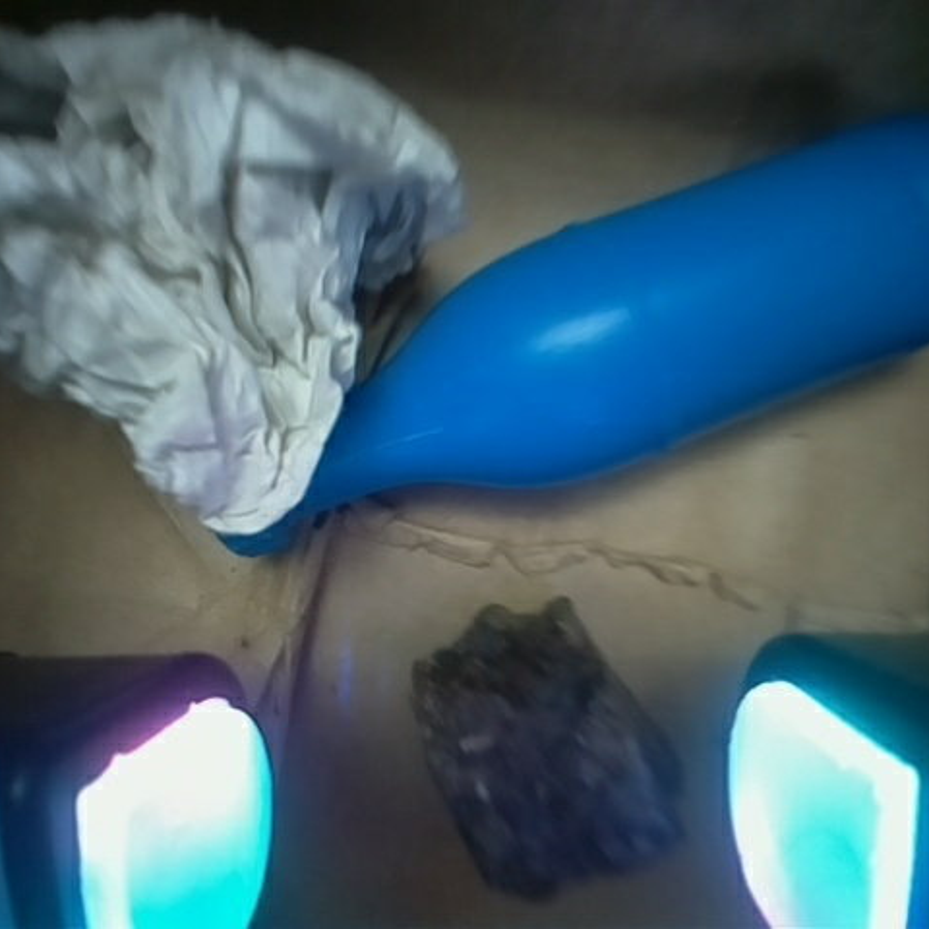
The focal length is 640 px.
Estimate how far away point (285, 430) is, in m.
0.06
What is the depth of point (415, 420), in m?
0.08
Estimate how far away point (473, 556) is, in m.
0.10
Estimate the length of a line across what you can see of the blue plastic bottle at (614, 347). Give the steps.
Physical size ≈ 3.1 cm
Endpoints: (573, 227), (651, 454)
Apparent size = √((651 − 573)² + (454 − 227)²) = 240 px
